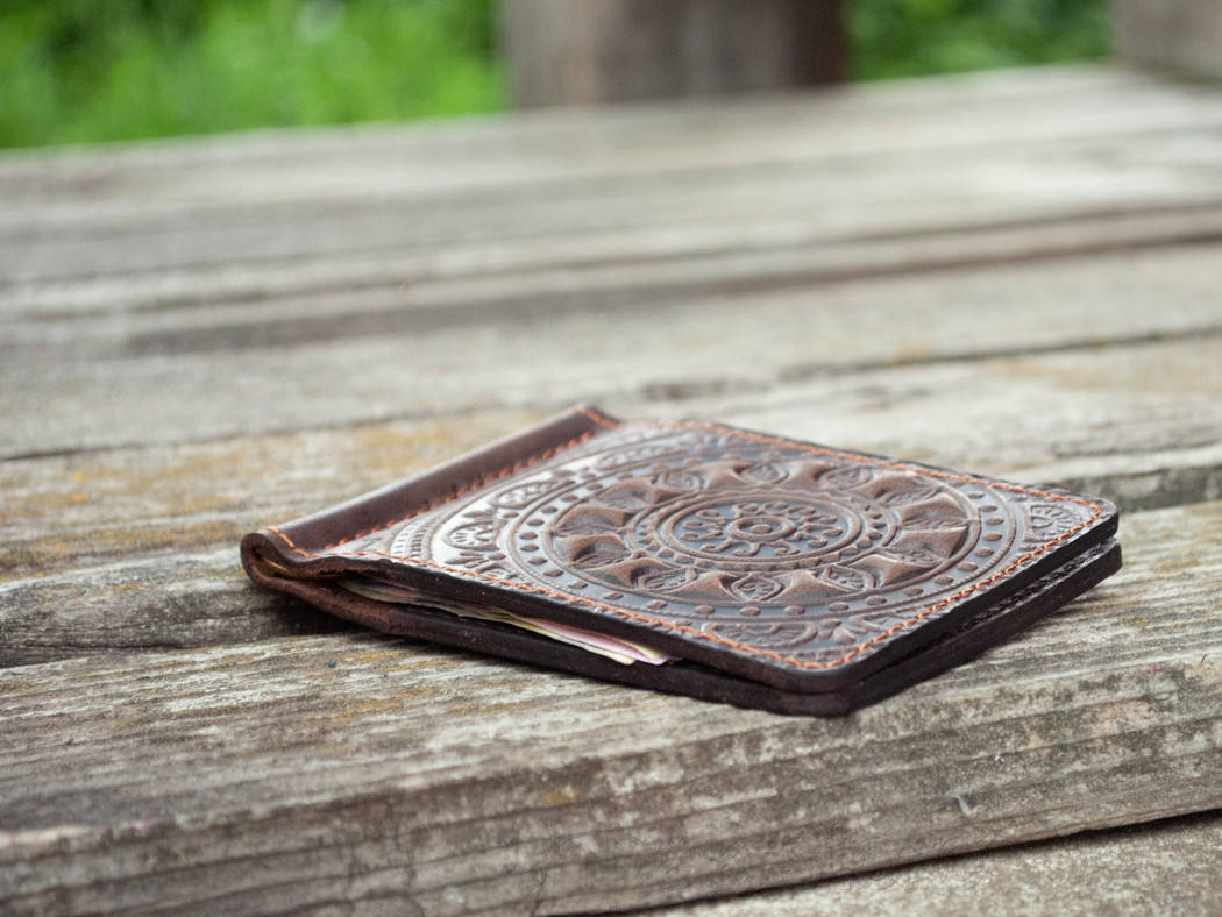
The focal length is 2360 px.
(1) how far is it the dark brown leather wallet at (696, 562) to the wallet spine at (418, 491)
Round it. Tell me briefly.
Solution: Best guess: 2 inches.
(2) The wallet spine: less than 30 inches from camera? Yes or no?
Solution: Yes.
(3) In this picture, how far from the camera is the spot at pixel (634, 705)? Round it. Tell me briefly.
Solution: 13 inches.
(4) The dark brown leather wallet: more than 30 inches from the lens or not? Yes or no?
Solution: No.
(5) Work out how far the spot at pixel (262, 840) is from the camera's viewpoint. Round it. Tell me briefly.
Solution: Close to 12 inches.
